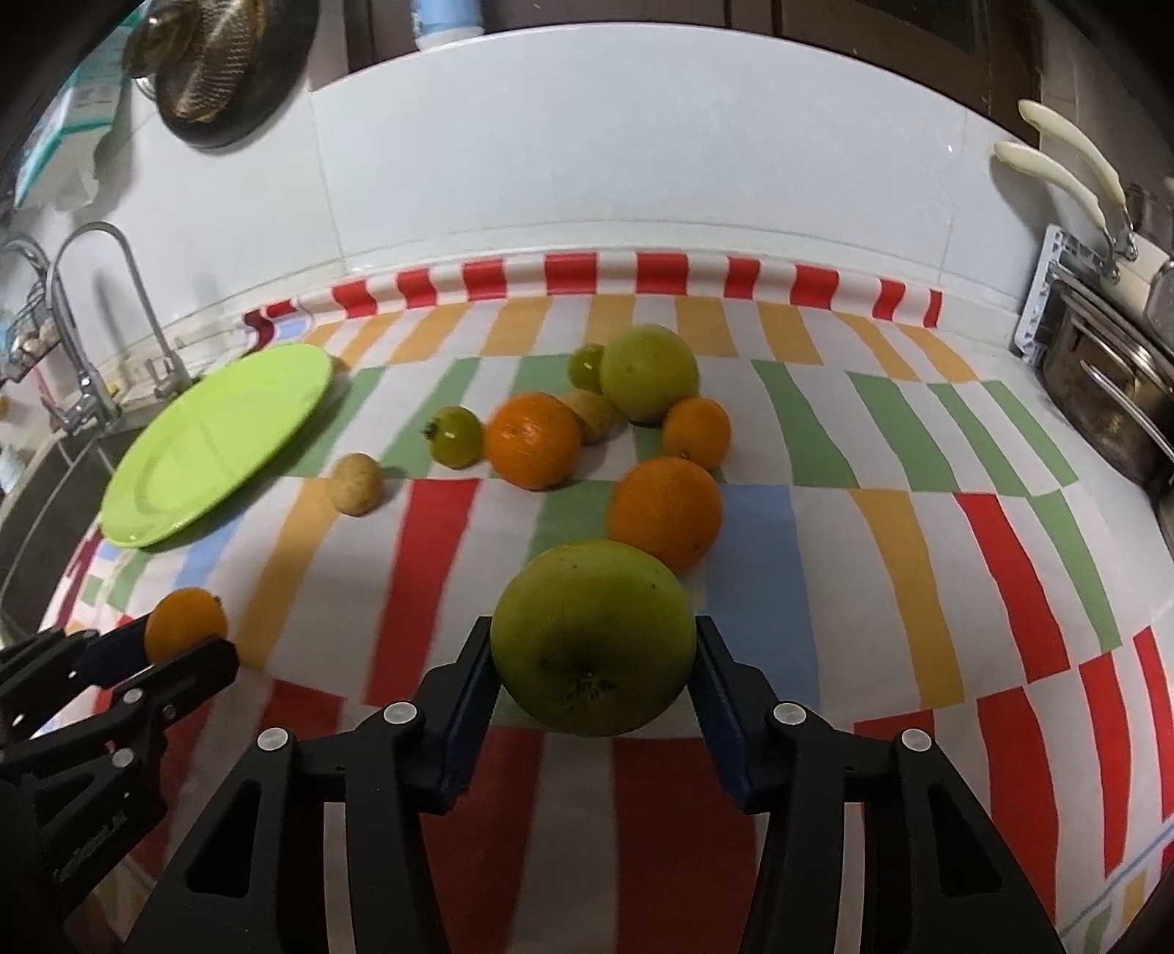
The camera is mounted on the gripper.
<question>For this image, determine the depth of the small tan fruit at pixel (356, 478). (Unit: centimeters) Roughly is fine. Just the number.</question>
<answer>18</answer>
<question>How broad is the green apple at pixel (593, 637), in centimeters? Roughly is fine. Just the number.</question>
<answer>5</answer>
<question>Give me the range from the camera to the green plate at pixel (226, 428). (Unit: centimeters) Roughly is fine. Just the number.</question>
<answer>25</answer>
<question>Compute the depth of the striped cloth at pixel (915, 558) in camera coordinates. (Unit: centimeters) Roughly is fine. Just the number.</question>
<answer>16</answer>
